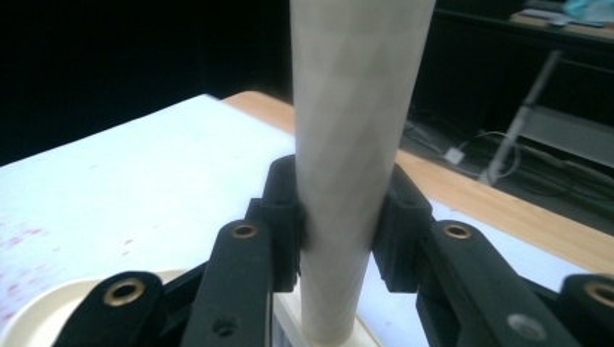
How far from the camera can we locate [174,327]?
6.2cm

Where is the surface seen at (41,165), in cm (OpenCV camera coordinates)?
(-28.5, -0.9, 33.6)

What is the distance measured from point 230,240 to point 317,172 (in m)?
0.025

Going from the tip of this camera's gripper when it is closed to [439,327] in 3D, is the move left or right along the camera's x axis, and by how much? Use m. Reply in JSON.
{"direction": "right", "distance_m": 0.020}

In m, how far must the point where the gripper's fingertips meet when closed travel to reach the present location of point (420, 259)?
0.042

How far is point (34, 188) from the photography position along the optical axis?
1.004ft

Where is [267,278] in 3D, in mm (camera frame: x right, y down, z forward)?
(-7, 20, 60)

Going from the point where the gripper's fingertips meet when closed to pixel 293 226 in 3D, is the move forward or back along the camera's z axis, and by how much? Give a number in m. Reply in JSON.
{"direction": "back", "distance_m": 0.033}

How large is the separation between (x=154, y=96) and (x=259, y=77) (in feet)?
1.487

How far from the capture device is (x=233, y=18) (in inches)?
48.62

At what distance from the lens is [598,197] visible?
1.425 m

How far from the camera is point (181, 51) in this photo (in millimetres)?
1145

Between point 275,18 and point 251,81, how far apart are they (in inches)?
12.01

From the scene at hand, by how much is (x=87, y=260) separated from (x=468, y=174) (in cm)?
158.4

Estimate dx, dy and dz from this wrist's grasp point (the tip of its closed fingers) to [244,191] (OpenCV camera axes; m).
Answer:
(-0.073, 0.010, 0.212)

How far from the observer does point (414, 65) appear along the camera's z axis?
6.2 centimetres

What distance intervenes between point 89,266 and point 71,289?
4.5 cm

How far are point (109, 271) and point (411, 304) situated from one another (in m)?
0.232

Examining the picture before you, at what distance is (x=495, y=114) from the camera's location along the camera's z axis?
1416 millimetres

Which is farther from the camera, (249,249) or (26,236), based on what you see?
(26,236)

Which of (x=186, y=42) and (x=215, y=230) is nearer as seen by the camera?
(x=215, y=230)

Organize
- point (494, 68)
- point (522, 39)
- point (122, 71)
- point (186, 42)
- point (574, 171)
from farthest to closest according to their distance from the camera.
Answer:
1. point (574, 171)
2. point (494, 68)
3. point (186, 42)
4. point (122, 71)
5. point (522, 39)

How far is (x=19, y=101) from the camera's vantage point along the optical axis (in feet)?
2.703

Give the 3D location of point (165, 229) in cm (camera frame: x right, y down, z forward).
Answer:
(-12.4, 4.9, 27.8)

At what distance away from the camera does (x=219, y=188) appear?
32.6 cm

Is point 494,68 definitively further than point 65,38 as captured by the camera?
Yes

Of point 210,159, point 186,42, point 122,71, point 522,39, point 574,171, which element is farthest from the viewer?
point 574,171
